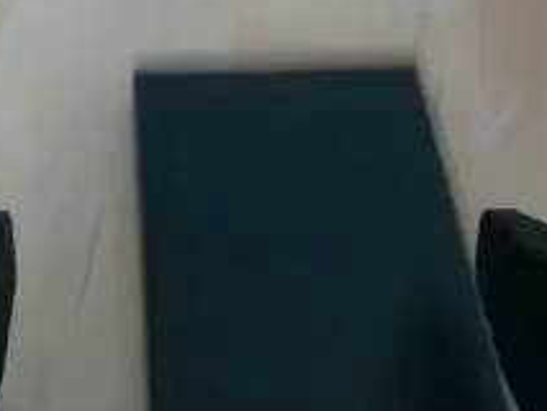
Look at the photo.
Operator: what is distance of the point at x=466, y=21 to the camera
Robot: 0.157m
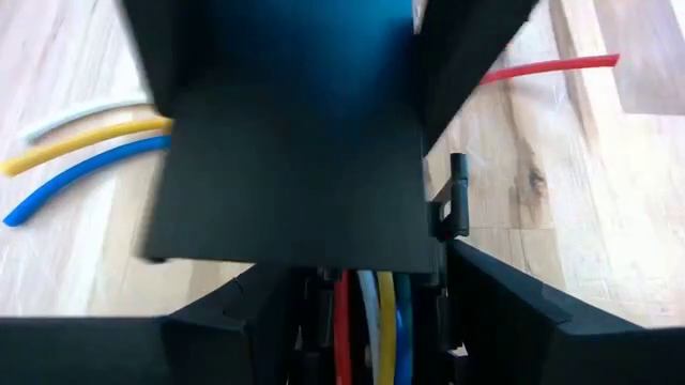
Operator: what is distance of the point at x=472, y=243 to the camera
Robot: 0.146m
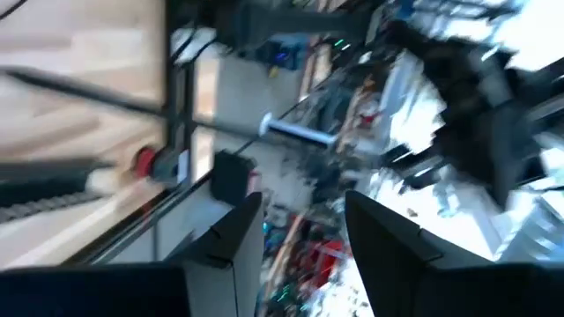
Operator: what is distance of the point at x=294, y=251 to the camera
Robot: 3.807m
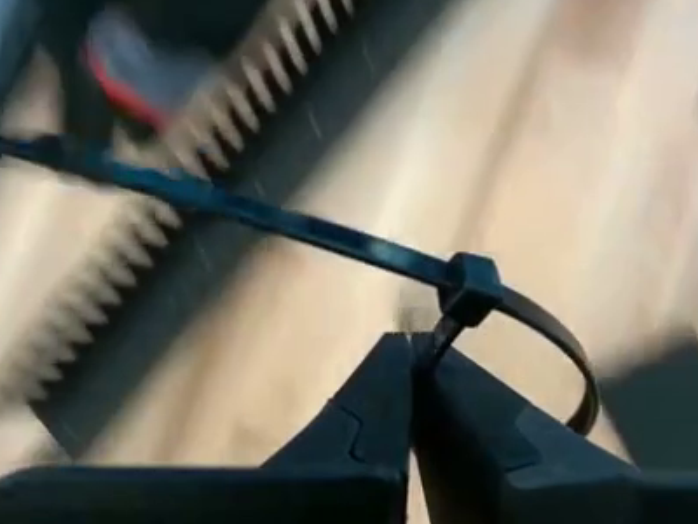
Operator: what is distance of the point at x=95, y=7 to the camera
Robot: 0.334m
